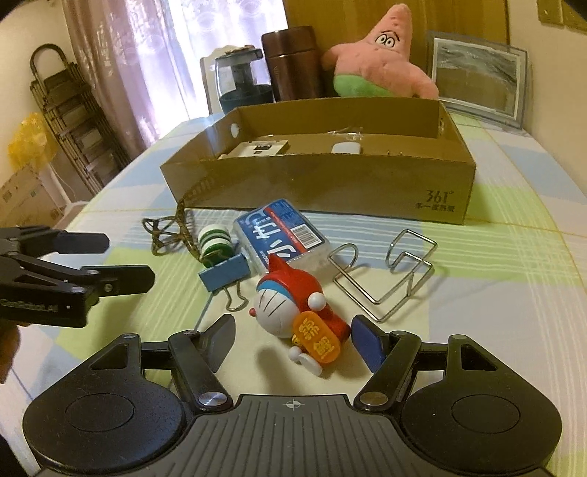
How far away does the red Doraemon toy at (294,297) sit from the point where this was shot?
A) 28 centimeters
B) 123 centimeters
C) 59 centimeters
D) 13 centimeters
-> D) 13 centimeters
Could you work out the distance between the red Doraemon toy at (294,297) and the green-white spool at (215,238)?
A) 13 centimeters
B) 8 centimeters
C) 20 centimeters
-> A) 13 centimeters
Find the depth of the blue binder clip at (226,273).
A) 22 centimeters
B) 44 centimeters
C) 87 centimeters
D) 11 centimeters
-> A) 22 centimeters
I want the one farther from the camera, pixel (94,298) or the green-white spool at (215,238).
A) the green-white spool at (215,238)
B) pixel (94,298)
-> A) the green-white spool at (215,238)
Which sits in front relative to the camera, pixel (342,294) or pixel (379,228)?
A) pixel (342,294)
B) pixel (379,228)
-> A) pixel (342,294)
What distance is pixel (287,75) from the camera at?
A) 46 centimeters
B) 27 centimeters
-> A) 46 centimeters
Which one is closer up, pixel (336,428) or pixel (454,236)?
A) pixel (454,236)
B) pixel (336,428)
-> B) pixel (336,428)
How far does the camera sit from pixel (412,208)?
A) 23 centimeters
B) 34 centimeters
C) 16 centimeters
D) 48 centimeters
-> A) 23 centimeters
